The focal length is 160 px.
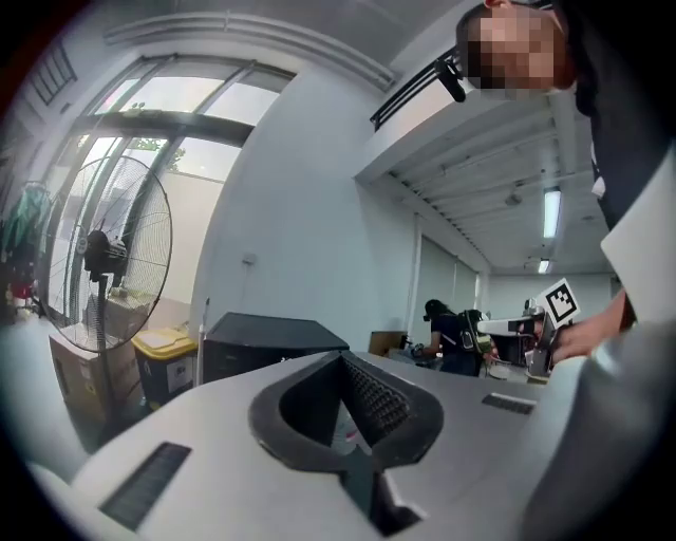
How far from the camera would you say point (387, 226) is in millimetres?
1864

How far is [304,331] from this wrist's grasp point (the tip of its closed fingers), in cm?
79.4

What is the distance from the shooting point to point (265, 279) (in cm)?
120.1

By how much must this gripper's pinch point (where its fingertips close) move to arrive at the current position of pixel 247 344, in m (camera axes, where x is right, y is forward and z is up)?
(-0.334, 0.394, -0.208)

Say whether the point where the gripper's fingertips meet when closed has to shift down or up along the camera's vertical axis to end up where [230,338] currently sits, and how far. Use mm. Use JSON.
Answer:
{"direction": "down", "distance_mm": 197}

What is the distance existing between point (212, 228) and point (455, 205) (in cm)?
304.8

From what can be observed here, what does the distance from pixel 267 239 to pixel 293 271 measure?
0.334 meters

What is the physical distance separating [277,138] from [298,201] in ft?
2.339

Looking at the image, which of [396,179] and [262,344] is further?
[396,179]

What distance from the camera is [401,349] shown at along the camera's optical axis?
72.30 inches

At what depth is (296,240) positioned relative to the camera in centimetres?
132.6

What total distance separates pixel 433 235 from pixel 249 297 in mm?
2980

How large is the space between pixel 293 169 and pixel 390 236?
1.322 meters

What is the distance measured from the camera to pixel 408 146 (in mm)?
1079

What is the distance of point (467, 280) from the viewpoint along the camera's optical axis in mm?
3731

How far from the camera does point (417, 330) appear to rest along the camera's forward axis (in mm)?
2415

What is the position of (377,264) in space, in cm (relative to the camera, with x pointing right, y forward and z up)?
(45.6, 177.1, 9.5)

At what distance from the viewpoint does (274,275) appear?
4.046ft

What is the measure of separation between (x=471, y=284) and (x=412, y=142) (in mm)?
4693

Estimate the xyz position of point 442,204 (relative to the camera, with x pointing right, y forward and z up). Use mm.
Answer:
(1637, 2117, 1077)

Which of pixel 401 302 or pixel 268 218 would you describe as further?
pixel 401 302

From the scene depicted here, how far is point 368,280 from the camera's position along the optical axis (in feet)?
5.564

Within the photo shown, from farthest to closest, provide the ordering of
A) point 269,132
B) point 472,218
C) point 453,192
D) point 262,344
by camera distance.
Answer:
point 472,218, point 453,192, point 269,132, point 262,344

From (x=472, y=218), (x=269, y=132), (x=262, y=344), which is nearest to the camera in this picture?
(x=262, y=344)

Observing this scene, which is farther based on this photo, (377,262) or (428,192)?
(428,192)

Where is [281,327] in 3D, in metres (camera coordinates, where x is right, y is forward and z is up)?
(-0.314, 0.841, -0.304)

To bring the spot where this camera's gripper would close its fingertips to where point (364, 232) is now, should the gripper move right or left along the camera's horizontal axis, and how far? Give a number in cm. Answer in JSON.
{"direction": "right", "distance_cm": 29.1}
